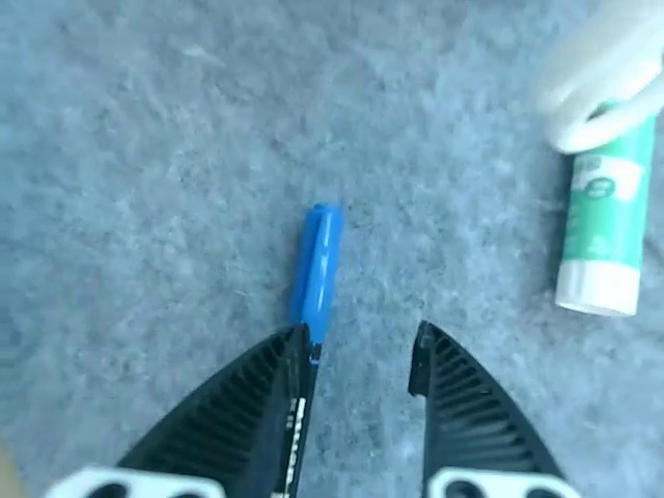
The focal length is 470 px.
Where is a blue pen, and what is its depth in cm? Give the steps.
Pixel: (316, 259)
Edges: (295, 268), (335, 276)
Apparent span = sqrt((335 - 295)^2 + (276 - 268)^2) = 41 px
Real span: about 1.2 cm
Depth = focal length * real span / apparent span = 470 * 1.2 / 41 = 13.8 cm
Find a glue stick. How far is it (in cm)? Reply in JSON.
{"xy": [600, 217], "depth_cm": 13.2}
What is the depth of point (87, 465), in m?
0.136
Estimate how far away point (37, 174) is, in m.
0.152
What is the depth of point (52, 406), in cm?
13.9
